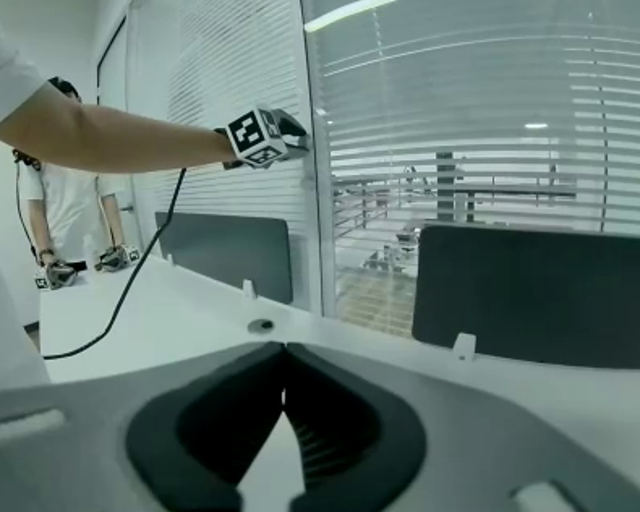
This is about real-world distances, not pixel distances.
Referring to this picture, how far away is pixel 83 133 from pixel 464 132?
584 millimetres

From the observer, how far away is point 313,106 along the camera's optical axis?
483 millimetres

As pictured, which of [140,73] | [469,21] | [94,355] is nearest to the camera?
[469,21]

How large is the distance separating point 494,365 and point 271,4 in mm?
962

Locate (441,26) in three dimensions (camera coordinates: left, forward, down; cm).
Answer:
(-23.9, 31.4, -40.1)

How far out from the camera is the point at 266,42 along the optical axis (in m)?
0.478

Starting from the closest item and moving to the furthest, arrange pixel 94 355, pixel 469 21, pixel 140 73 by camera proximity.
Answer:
pixel 469 21 < pixel 94 355 < pixel 140 73

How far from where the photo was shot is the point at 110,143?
0.232 meters

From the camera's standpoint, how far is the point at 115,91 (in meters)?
1.063

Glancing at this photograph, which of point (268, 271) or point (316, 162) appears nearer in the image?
point (316, 162)

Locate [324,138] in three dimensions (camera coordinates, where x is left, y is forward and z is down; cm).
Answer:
(-1.5, 49.8, -25.6)

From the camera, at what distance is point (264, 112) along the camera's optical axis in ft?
1.106

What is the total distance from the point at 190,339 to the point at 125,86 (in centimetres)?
148.8

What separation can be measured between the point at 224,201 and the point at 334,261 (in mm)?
401

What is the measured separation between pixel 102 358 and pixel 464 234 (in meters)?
0.781

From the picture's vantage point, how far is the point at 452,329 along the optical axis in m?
0.443

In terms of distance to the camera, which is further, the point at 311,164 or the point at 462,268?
the point at 311,164

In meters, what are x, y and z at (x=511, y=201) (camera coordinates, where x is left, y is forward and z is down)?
(-0.328, 0.364, -0.081)

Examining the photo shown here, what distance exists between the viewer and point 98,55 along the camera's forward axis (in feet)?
3.829

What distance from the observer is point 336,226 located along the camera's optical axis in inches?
21.53

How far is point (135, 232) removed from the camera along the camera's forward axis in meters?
1.258

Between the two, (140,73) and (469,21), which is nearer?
(469,21)

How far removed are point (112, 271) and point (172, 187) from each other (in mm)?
513
